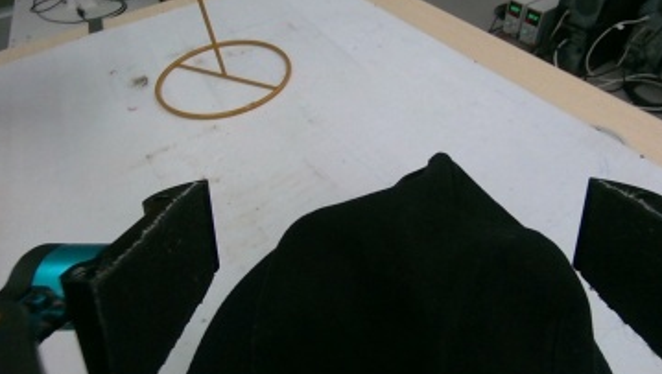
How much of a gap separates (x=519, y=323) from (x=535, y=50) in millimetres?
1688

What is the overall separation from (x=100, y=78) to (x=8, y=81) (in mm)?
123

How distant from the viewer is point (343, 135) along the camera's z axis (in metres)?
0.390

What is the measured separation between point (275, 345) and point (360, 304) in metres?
0.042

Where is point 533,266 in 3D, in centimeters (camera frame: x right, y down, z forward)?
(7.5, 2.9, 14.4)

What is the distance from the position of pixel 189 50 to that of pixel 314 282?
47.4 centimetres

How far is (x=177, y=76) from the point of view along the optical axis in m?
0.492

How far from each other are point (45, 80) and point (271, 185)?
14.49 inches

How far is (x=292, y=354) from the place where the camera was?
145mm

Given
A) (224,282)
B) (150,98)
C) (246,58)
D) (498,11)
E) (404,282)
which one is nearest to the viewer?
(404,282)

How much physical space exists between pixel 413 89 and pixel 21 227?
387mm

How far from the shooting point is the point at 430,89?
16.85 inches

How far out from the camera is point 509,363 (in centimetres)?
12.6

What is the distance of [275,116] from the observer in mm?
420

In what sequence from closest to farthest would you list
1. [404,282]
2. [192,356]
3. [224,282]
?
[404,282], [192,356], [224,282]

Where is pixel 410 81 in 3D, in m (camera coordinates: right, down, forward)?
(0.088, -0.117, 0.440)

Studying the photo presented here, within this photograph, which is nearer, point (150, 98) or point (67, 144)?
point (67, 144)

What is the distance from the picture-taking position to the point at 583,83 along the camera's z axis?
0.427 m

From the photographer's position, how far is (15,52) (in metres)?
0.609

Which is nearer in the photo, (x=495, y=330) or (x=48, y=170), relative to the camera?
(x=495, y=330)

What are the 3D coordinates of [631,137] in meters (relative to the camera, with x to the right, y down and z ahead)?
(0.286, -0.047, 0.363)

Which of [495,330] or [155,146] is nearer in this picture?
[495,330]

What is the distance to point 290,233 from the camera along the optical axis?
0.182 meters
